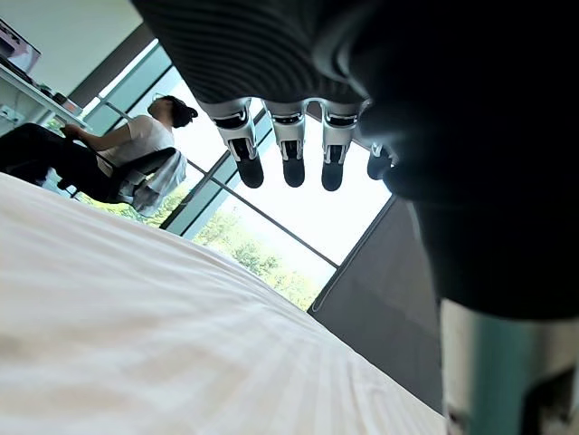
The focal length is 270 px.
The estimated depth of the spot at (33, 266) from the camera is 13.9 cm.
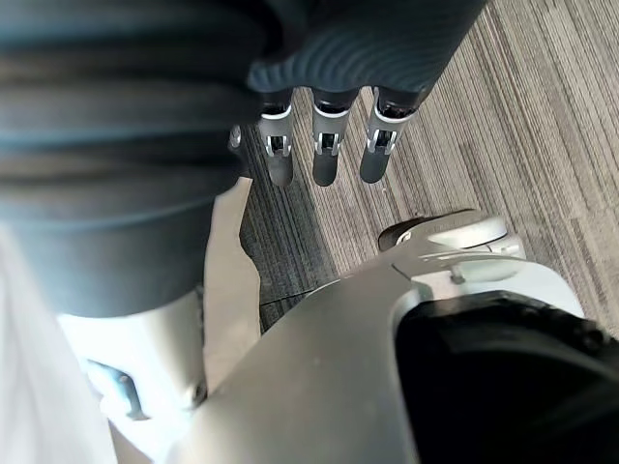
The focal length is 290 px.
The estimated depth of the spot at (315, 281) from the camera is 66.1 cm.
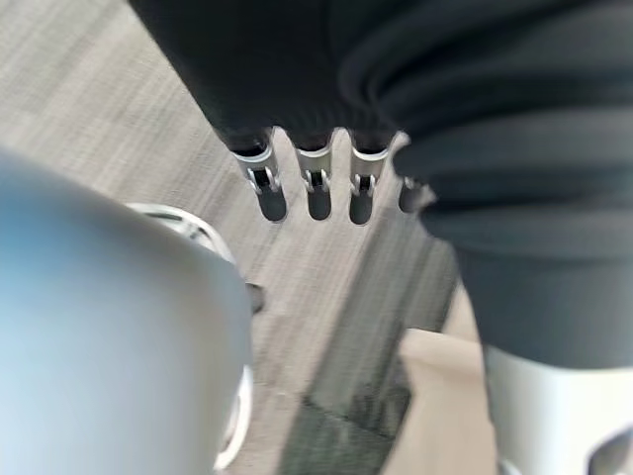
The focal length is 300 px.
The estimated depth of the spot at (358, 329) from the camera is 58.8 cm.
